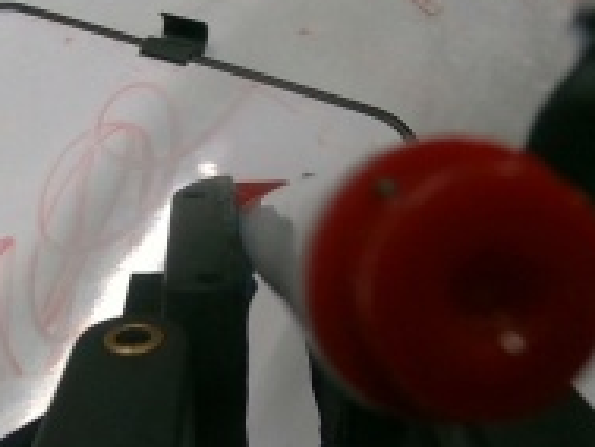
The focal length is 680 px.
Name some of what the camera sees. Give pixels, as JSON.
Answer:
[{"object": "white marker", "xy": [461, 281]}]

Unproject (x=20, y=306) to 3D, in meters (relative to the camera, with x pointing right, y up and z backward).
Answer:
(-0.067, -0.020, -0.159)

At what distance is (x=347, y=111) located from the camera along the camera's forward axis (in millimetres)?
210

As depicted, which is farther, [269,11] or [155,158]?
[269,11]

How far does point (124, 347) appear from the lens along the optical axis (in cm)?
7.3

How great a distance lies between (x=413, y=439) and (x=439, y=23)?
0.634 feet

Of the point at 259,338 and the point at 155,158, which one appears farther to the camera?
the point at 155,158

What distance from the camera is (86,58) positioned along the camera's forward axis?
21.6 cm

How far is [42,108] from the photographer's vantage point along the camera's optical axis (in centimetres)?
20.0

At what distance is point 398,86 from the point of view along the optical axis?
0.22 metres

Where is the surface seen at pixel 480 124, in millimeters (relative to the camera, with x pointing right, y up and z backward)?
(55, 30, -216)

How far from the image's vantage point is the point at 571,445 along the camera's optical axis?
62mm

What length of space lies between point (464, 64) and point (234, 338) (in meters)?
0.18

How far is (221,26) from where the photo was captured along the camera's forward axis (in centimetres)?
23.6

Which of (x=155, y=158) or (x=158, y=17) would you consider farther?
(x=158, y=17)

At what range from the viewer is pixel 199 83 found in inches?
8.36

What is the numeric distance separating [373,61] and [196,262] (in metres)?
0.16
